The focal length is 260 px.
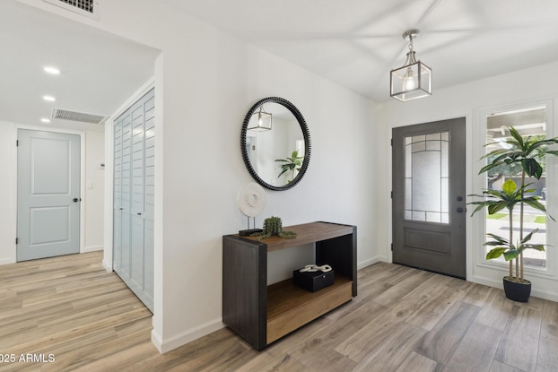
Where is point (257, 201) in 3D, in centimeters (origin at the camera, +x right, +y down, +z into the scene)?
(-19, 13, 229)

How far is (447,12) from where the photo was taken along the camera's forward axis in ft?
6.40

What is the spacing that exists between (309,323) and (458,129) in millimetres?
2967

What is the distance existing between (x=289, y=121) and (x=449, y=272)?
2852 millimetres

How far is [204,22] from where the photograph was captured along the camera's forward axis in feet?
6.87

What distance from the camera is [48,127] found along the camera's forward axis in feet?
14.4

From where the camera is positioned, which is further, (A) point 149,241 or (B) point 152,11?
(A) point 149,241

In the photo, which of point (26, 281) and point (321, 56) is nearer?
point (321, 56)

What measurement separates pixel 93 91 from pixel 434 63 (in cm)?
363

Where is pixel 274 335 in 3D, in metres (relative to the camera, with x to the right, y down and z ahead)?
(-0.04, 1.12, 1.97)

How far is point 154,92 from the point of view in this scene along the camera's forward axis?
2171 millimetres

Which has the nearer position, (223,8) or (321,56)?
(223,8)

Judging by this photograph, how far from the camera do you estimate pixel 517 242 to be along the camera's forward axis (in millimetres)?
2988

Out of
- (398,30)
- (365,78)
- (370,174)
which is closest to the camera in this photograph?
(398,30)

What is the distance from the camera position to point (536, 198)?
8.63ft

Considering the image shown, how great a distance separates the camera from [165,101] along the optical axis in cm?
191

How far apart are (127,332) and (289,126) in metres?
2.38

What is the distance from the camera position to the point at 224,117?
224 centimetres

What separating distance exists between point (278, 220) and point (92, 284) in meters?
2.63

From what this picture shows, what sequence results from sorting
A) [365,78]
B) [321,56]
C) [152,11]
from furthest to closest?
1. [365,78]
2. [321,56]
3. [152,11]

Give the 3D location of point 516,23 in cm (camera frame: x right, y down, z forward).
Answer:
(188, -129, 209)

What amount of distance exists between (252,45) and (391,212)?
9.90ft

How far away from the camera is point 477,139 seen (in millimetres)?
3206
